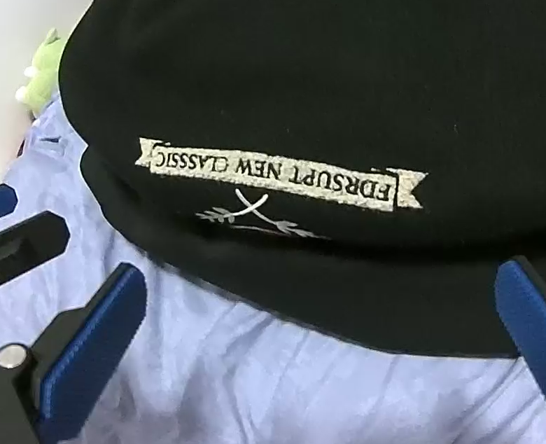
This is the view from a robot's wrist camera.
Looking at point (536, 360) and point (128, 9), what sits nearer the lens is point (536, 360).
The distance from the camera to point (25, 107) exceeds that to point (315, 58) by 74.0 cm.
The distance from the camera to point (429, 202) comes out to 21.0 cm.
The photo places point (209, 409) at a depth of 33.7 cm.
Measured point to point, point (25, 107) and point (315, 58) are 102.6 cm apart.
